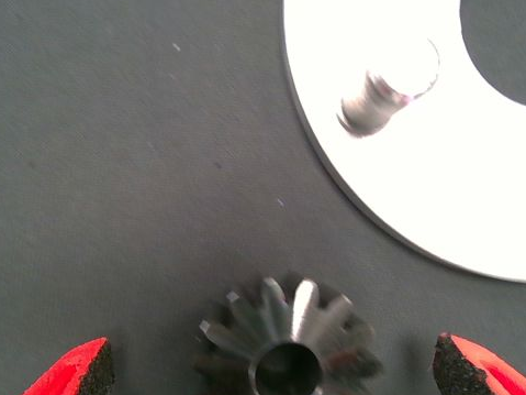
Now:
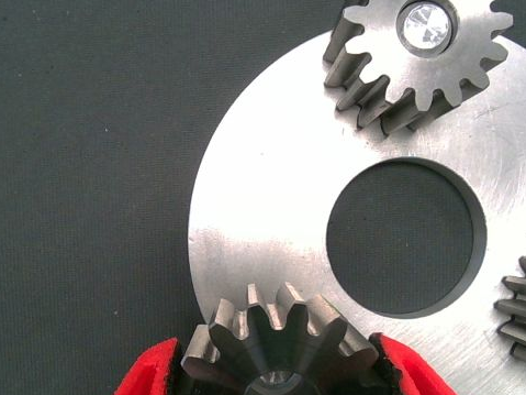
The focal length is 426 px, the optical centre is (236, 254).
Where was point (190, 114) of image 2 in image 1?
out of view
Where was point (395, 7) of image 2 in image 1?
out of view
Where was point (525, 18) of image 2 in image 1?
out of view
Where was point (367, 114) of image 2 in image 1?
out of view
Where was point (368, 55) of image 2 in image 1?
out of view
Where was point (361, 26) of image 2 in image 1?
out of view
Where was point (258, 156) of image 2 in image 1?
out of view
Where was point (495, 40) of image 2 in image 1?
out of view
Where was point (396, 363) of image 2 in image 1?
on the gripper
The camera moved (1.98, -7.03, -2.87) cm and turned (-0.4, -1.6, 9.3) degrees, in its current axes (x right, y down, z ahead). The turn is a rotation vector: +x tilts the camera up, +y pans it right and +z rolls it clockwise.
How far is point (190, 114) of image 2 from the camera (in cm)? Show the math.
Same point in image 1: out of view, so can't triangulate
Estimated depth ≈ 13.6 cm
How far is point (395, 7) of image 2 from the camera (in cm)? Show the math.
Same point in image 1: out of view, so can't triangulate
Estimated depth ≈ 10.1 cm
